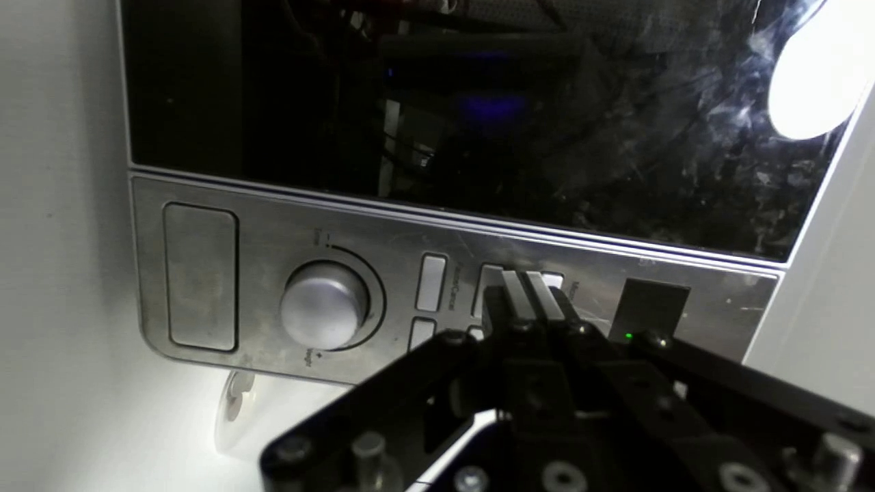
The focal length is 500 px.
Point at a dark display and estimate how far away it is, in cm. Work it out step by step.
Position in the image: (649, 307)
Opposite edges: (618, 304), (678, 322)
Apparent size = √((678 - 618)² + (322 - 304)²) = 63 px
Actual size ≈ 2.4 cm
Depth = focal length · actual size / apparent size = 500 · 2.4 / 63 = 19.0 cm
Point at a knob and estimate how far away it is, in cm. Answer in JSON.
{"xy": [324, 305], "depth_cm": 18.3}
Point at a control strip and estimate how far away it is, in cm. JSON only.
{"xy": [389, 249], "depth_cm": 18.6}
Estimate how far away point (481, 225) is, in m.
0.180
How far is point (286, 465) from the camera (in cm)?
8.1
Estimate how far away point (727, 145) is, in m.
0.166
